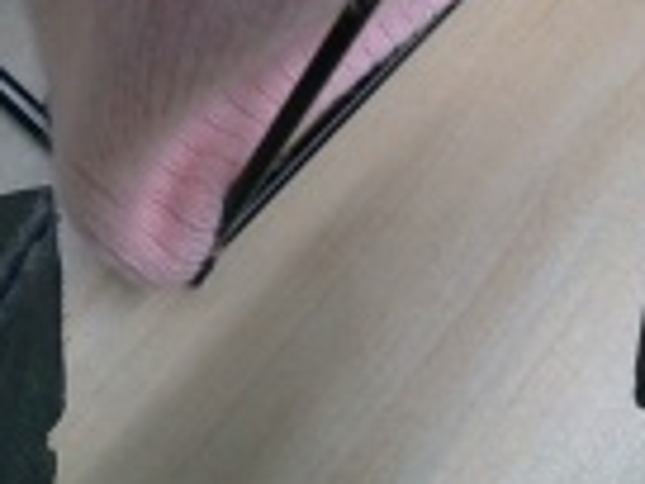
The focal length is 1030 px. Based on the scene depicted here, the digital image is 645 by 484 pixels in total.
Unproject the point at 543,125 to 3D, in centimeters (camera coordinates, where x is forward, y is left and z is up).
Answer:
(18.2, -3.8, 2.0)

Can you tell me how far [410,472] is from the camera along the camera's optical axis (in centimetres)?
16.3

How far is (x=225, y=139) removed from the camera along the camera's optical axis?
135 millimetres

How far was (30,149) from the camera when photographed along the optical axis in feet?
0.546

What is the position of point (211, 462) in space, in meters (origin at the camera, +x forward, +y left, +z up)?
(0.159, 0.017, -0.034)

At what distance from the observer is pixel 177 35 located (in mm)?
95

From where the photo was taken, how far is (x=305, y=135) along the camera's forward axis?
174 mm

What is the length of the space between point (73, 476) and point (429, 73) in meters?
0.090

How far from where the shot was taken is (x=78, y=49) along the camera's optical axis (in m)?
0.106

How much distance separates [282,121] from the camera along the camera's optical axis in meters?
0.137

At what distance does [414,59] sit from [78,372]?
0.079m

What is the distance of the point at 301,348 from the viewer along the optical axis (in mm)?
166

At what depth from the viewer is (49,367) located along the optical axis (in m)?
0.095

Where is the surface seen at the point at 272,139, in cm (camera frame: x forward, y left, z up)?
(13.9, 0.7, 1.4)

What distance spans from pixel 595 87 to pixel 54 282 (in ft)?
0.391

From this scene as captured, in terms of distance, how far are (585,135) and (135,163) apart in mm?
99

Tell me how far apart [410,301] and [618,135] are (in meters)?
0.049

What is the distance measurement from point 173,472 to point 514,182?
75 millimetres
